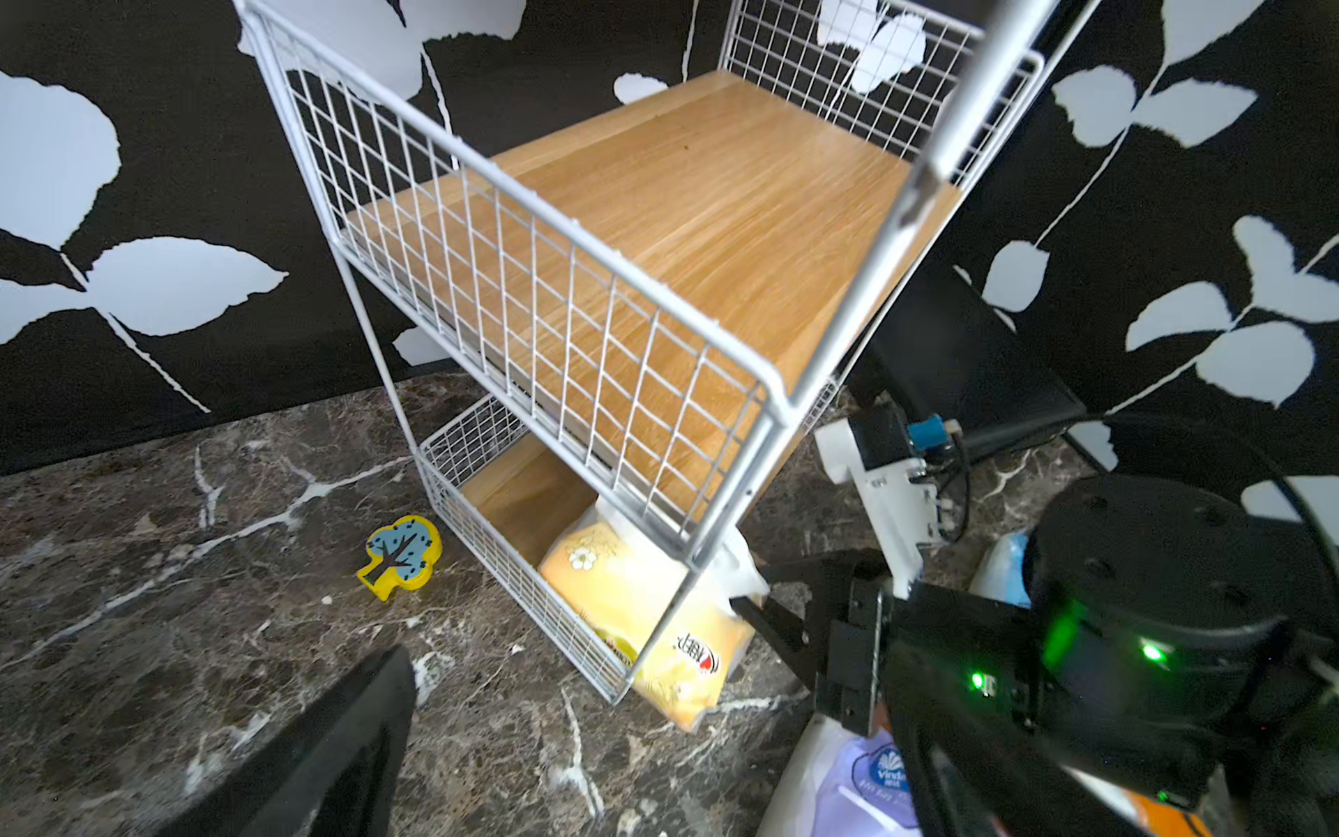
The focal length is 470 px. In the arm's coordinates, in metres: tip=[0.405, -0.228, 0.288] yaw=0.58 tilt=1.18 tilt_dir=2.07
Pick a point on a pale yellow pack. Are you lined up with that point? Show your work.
Pale yellow pack: at (696, 646)
Going straight down, the gripper lands at: (579, 781)
Error right in the image: about 0.058 m
Error up in the image: about 0.056 m
Image right, in the arm's axes = (cos(yaw), sin(yaw)) = (cos(0.58), sin(0.58)) = (0.836, 0.548)
Image up, in the arm's axes = (-sin(yaw), cos(yaw)) = (-0.548, 0.836)
Move = error right * image right + error up * image up = 0.058 * (0.836, 0.548) + 0.056 * (-0.548, 0.836) = (0.018, 0.079) m
New position = tip + move = (0.405, -0.228) + (0.018, 0.079) = (0.423, -0.149) m
Length of the move = sqrt(0.018^2 + 0.079^2) = 0.081 m
Lined up (within 0.02 m)? 0.081 >= 0.02, so no
